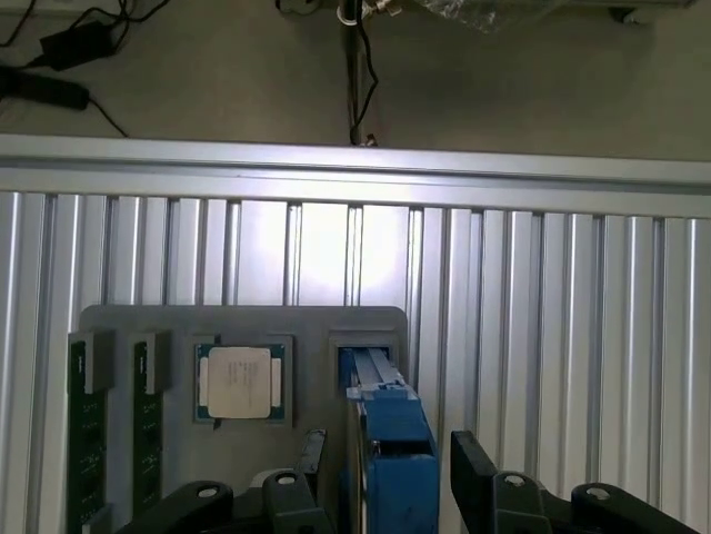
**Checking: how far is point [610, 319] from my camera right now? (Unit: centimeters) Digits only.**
28.2

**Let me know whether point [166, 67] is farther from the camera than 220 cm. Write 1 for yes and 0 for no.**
0

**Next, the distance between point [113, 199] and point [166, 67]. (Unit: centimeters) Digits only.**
102.6

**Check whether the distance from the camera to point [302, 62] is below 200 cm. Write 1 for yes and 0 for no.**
1

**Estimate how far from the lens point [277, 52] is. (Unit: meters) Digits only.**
1.135

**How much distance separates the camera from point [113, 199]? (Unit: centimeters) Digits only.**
28.6

